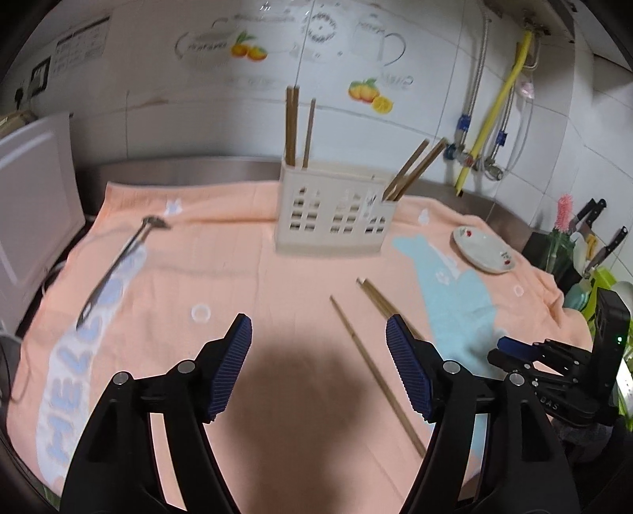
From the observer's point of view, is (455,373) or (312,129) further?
(312,129)

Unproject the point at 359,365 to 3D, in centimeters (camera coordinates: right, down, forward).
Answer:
(4.5, 12.3, 25.0)

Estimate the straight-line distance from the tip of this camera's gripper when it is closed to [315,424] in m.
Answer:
0.136

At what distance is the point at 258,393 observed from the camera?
20.4 centimetres

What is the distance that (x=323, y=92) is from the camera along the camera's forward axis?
37.6 cm

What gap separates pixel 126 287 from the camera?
0.785ft

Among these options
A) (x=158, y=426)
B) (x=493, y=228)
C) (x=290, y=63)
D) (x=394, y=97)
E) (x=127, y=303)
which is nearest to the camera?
(x=158, y=426)

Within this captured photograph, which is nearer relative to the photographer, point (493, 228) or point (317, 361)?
point (317, 361)

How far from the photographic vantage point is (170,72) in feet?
0.911

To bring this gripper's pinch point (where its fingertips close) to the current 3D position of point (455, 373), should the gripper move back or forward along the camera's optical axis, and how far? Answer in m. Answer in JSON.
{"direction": "back", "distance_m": 0.062}

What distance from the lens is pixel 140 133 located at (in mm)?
329

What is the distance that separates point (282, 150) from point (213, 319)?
0.330 metres

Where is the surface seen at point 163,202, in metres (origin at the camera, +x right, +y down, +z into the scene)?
(-0.302, -0.103, 0.396)

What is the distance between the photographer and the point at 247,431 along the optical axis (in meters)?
0.169

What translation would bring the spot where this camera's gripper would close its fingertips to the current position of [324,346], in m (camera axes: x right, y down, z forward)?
(0.006, 0.069, 0.134)

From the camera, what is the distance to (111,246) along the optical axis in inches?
11.07

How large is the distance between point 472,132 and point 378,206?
393mm

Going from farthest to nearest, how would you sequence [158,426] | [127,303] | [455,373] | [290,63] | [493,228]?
[493,228] → [290,63] → [127,303] → [158,426] → [455,373]

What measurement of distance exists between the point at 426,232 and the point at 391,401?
439 mm

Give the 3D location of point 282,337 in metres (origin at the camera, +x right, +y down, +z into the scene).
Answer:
(-0.041, 0.093, 0.263)

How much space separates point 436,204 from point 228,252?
485mm

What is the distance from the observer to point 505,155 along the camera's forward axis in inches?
20.55

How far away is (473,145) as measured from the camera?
0.492 metres

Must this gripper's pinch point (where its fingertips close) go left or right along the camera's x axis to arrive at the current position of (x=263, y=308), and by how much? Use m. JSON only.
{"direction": "left", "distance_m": 0.068}

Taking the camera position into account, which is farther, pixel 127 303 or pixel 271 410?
pixel 127 303

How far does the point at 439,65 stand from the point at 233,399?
0.668 m

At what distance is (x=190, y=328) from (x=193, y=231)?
0.653 ft
